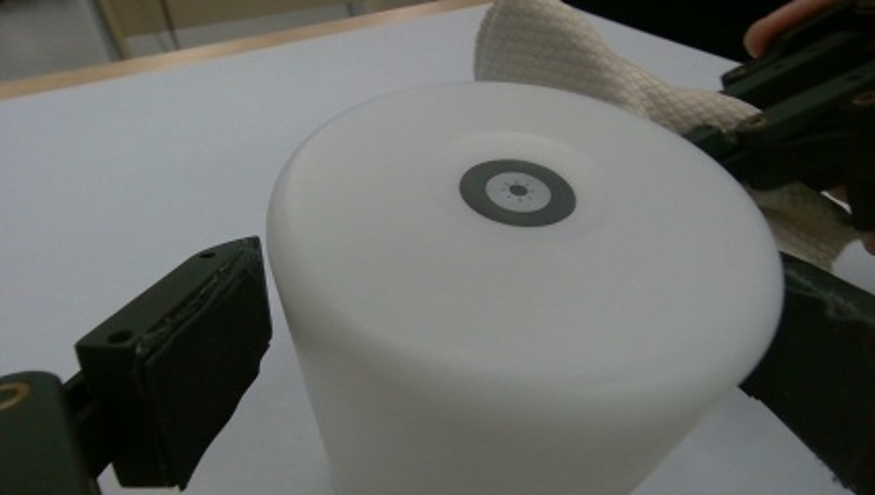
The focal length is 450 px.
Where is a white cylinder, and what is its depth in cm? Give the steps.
Location: (516, 300)
Opposite edges: (279, 288), (783, 288)
Span in pixels = 783 − 279 = 504 px
Actual span ≈ 6.7 cm
Distance = focal length × actual span / span in pixels = 450 × 6.7 / 504 = 6.0 cm
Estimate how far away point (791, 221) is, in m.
0.15
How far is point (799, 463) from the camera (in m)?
0.16
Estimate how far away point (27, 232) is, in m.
0.23
